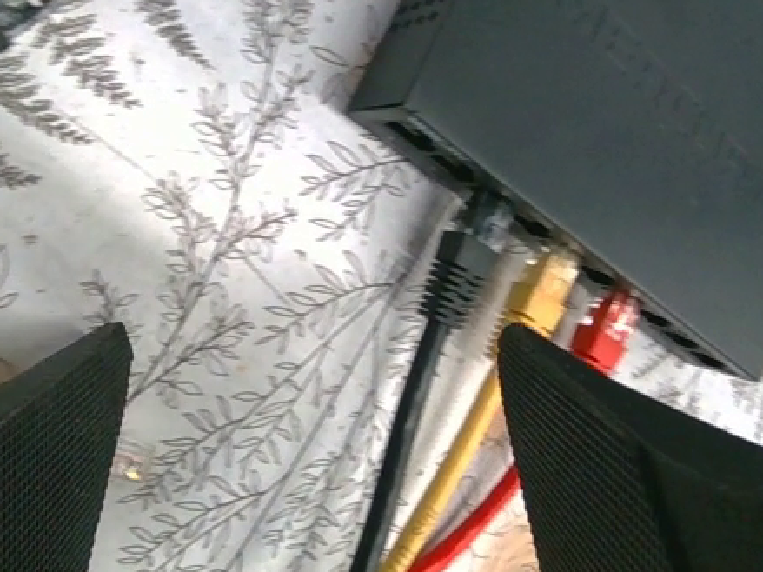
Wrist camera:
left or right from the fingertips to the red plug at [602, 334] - Right
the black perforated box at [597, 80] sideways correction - Right 7 centimetres
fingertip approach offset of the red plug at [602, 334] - 3 centimetres
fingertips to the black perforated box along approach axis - 7 centimetres
